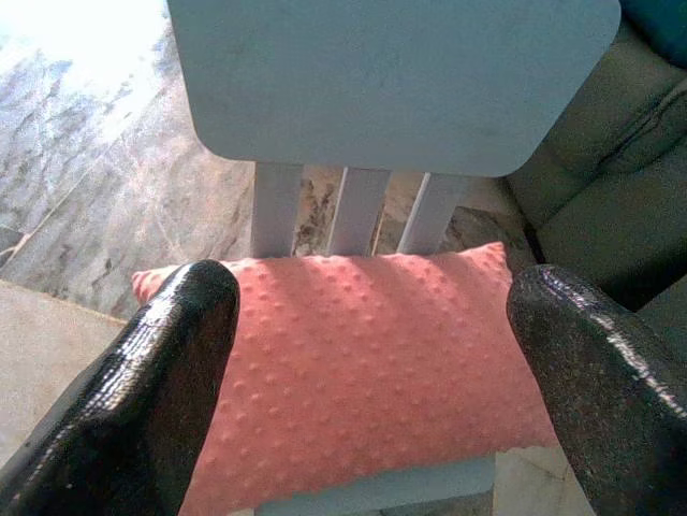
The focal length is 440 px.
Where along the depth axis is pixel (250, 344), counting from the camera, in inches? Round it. 15 inches
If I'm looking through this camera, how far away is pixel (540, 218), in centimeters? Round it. 93 centimeters
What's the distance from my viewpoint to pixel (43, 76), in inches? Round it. 37 inches
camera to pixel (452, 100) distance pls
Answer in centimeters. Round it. 38 centimeters
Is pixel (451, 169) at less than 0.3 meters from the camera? no
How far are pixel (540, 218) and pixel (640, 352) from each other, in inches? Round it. 37 inches
